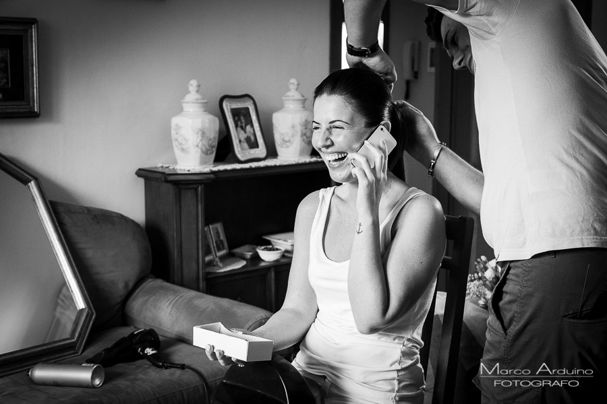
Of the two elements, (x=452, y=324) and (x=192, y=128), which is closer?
(x=452, y=324)

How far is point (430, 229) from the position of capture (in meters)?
1.65

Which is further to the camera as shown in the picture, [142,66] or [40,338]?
[142,66]

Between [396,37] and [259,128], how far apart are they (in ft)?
5.02

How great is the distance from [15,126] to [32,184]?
0.88 feet

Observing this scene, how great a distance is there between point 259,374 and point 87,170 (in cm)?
188

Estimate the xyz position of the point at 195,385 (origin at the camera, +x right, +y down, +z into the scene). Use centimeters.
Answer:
(-38, 65, 235)

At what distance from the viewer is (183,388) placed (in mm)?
2318

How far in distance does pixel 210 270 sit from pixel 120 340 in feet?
2.32

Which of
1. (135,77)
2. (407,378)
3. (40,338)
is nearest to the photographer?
(407,378)

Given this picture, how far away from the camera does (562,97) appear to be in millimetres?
1293

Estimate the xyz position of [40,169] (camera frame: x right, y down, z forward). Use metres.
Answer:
(-1.15, -0.14, 2.92)

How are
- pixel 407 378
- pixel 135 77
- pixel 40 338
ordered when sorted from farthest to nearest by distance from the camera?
pixel 135 77, pixel 40 338, pixel 407 378

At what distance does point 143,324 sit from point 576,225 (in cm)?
202

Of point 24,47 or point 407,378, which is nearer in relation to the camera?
point 407,378

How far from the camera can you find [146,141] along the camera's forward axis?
128 inches

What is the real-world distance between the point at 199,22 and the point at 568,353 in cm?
261

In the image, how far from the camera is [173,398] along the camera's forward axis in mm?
2281

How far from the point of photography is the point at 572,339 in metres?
1.29

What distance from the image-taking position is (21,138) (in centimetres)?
285

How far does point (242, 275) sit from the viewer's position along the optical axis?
3285 millimetres

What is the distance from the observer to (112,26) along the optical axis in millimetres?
3064

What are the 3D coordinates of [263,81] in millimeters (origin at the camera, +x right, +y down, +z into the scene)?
(-219, -661, 3658)
